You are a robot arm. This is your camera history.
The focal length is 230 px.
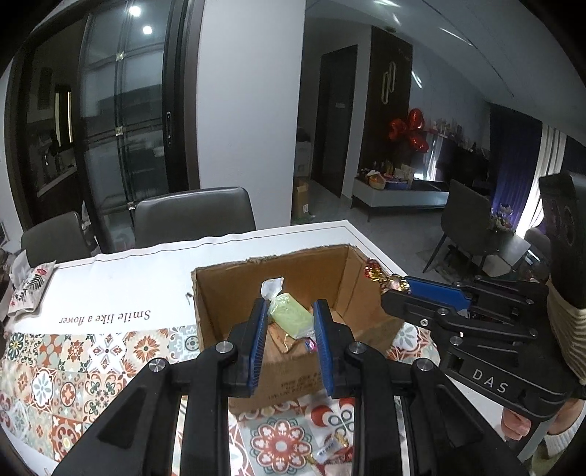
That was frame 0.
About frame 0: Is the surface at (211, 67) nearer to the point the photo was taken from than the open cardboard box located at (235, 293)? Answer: No
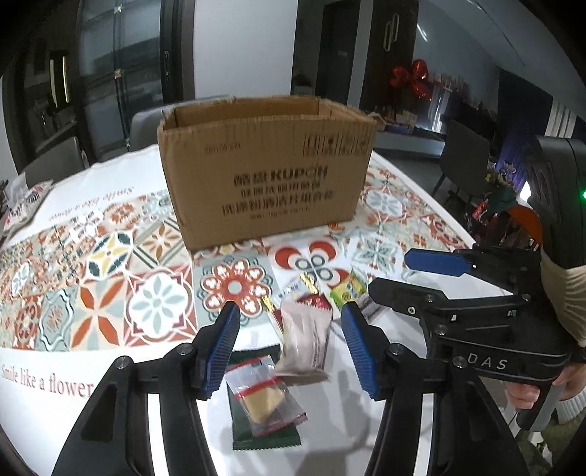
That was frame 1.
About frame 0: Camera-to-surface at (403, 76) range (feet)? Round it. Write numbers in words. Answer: Six feet
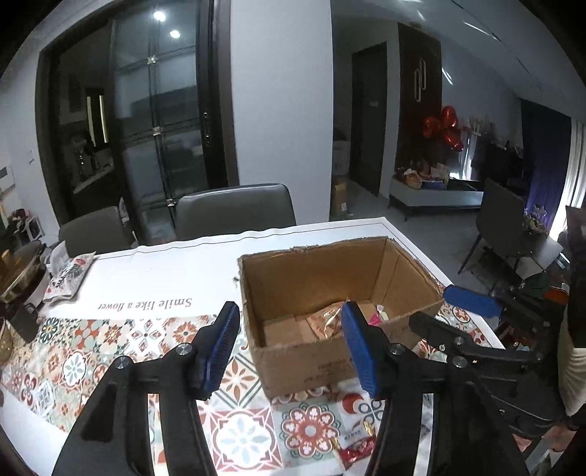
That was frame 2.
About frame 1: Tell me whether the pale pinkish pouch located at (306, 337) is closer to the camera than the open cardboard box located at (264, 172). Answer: Yes
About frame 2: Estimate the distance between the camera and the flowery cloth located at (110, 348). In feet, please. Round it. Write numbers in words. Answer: One foot
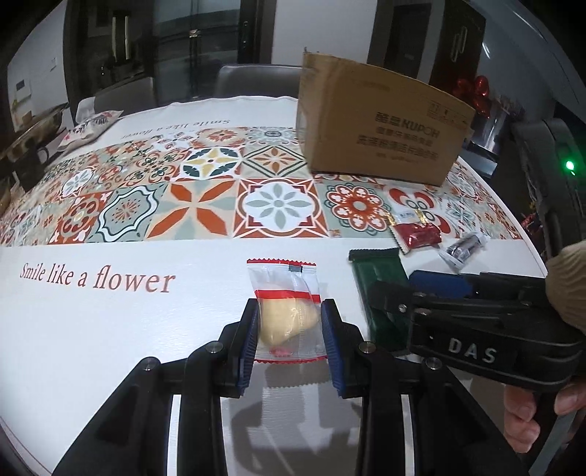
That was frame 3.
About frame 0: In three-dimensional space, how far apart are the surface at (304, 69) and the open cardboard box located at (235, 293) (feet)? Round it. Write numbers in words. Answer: Thirteen feet
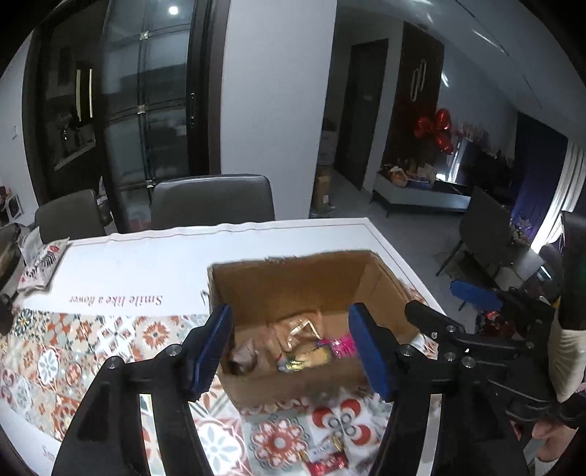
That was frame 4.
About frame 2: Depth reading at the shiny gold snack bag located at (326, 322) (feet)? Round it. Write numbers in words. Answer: One foot
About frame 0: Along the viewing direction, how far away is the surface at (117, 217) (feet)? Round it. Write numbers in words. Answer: Four feet
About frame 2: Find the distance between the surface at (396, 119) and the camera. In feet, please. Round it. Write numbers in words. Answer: Seven feet
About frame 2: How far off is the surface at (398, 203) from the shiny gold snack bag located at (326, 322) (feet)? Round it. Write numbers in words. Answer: Eight feet
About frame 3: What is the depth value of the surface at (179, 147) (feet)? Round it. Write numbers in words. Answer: One foot
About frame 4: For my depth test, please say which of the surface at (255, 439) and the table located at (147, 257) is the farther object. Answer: The table located at (147, 257)
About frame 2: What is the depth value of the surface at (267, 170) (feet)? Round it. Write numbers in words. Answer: Four feet
